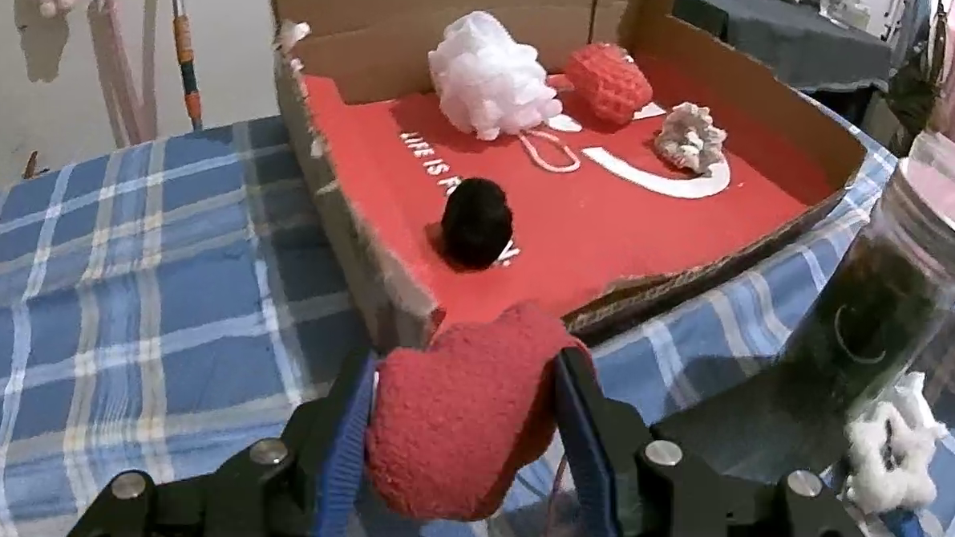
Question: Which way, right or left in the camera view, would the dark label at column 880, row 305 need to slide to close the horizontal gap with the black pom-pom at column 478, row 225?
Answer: left

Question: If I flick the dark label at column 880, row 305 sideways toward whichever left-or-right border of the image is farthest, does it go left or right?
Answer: left

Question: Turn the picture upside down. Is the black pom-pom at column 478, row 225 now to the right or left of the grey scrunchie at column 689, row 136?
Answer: right

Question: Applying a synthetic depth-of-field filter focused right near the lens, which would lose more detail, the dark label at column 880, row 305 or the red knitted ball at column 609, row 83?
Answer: the red knitted ball

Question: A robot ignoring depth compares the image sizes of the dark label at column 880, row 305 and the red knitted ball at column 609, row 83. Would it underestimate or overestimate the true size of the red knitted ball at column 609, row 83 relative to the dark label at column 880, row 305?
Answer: underestimate

